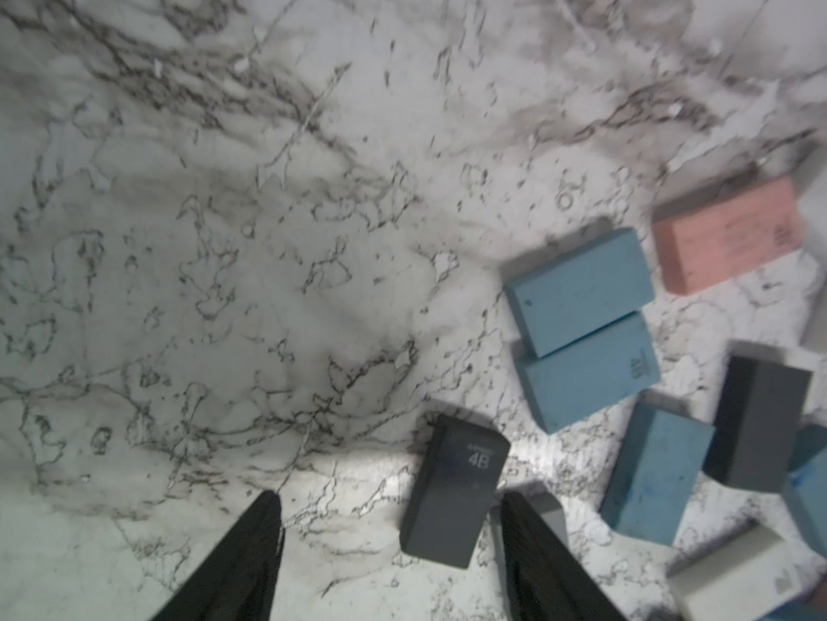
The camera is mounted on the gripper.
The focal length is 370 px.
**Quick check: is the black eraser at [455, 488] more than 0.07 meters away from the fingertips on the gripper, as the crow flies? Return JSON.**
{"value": false}

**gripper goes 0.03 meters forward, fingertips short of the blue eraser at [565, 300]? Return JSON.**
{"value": true}

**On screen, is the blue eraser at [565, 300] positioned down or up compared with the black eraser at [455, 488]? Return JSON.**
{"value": "up"}

